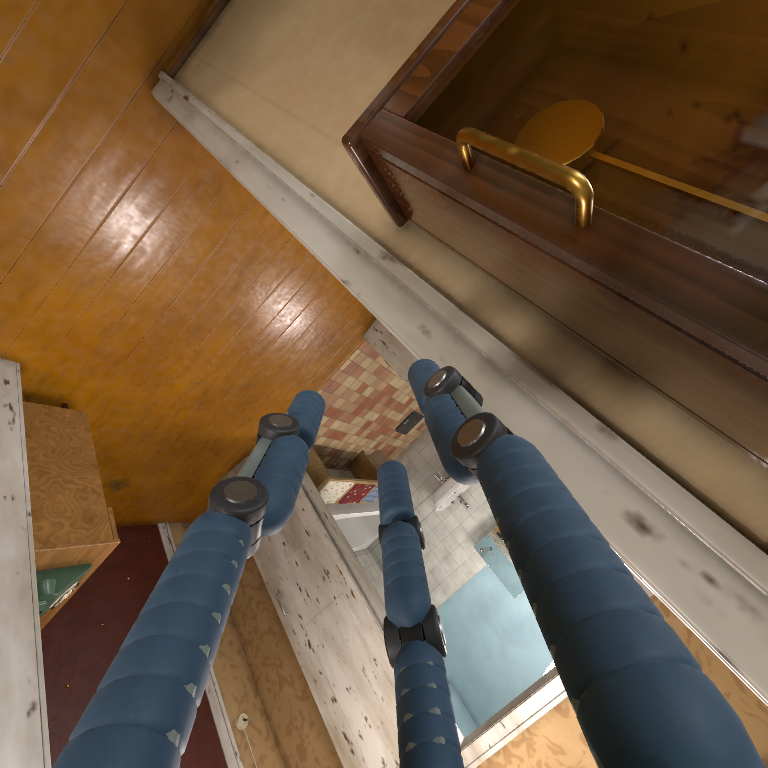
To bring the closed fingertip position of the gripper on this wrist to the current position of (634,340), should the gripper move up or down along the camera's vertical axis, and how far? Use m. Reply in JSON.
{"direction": "up", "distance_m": 0.054}

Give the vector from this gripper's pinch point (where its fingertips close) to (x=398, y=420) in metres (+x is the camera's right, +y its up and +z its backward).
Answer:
(0.155, -0.358, -3.505)

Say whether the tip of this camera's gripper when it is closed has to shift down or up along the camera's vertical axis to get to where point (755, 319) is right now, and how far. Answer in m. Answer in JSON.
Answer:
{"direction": "up", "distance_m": 0.055}

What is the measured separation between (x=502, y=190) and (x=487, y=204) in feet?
0.047

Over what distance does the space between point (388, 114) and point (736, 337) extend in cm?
34.8

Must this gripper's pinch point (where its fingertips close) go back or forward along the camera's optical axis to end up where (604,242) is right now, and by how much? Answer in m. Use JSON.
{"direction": "forward", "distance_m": 0.060}

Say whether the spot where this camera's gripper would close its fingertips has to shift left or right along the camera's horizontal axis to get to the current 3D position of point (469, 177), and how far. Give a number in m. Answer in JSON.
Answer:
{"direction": "right", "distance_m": 0.073}

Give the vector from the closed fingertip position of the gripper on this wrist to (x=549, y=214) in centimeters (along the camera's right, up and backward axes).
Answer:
(12.0, 14.1, -8.2)

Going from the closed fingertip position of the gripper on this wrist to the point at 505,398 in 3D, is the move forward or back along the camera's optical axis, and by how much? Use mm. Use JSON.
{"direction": "forward", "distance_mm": 185}

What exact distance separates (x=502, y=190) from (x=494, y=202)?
0.036 ft

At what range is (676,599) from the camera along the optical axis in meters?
0.257

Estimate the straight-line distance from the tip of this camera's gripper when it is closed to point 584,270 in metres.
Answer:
0.185

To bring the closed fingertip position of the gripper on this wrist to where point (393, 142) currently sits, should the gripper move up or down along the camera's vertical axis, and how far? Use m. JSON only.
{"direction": "up", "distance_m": 0.254}

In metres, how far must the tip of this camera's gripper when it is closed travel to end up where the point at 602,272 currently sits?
0.179

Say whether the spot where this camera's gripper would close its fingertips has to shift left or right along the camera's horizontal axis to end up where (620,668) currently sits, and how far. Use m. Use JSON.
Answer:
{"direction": "right", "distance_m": 0.031}

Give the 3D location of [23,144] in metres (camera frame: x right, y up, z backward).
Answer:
(-1.017, 0.675, -0.995)

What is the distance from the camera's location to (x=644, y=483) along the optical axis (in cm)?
27.6

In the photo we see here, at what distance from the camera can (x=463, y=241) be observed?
37.6 cm

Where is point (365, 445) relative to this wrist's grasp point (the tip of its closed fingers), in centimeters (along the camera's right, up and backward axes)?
(-18.5, -60.7, -344.2)

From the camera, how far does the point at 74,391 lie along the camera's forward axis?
5.033ft
